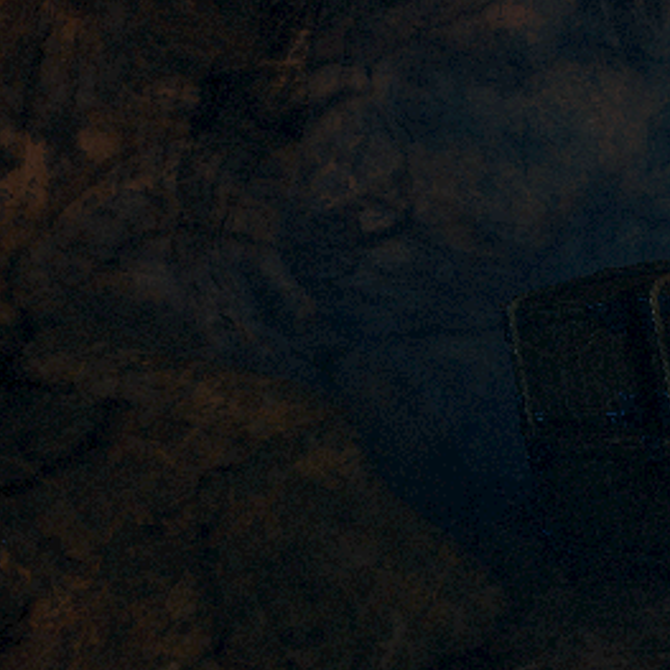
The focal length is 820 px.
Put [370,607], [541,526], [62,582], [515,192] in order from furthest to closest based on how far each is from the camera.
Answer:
1. [515,192]
2. [541,526]
3. [370,607]
4. [62,582]

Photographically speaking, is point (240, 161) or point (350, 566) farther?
point (240, 161)

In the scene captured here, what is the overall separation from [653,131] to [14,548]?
25.1 ft

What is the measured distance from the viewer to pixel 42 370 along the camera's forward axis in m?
5.00

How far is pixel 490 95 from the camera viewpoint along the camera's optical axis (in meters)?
8.38

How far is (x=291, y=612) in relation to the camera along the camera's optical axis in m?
4.69

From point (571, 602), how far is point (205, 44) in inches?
172

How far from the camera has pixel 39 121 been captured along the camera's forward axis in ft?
17.2

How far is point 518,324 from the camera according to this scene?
5607mm

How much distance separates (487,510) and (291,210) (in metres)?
3.07

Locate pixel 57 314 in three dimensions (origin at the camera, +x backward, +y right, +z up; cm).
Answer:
(-544, -161, 19)

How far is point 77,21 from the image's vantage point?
202 inches

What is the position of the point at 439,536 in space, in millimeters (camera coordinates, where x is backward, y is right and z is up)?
(-5171, 663, -1149)

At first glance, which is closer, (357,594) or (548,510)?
(357,594)

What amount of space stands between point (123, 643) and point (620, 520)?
292cm

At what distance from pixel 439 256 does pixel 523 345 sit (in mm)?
2493

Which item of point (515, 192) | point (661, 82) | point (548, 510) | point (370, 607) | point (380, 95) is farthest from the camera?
point (661, 82)

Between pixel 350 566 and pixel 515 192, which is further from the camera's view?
pixel 515 192

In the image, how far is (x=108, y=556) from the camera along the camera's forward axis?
448 cm

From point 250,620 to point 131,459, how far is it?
1083 mm

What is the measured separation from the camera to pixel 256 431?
531 cm

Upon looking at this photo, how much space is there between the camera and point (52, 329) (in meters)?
5.28

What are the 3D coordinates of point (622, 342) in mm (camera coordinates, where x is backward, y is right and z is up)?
(-5007, 1810, -55)
